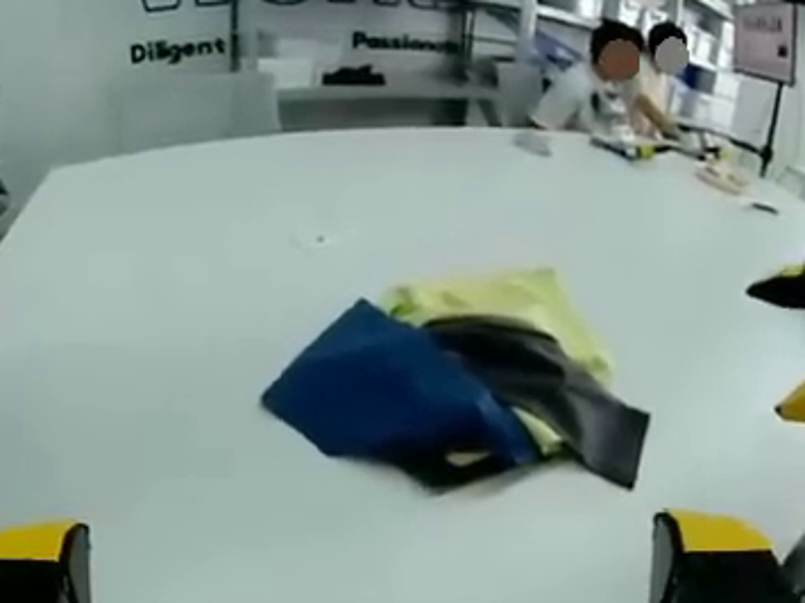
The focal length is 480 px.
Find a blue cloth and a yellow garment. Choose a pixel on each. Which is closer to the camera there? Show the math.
Blue cloth: at (370, 388), depth ~ 33.8 cm
Yellow garment: at (527, 298), depth ~ 50.5 cm
Depths: 33.8 < 50.5
Answer: blue cloth
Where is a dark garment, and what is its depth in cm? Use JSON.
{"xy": [518, 359], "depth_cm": 36.3}
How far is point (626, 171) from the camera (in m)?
1.072
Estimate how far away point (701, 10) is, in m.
2.999
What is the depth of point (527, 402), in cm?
33.8
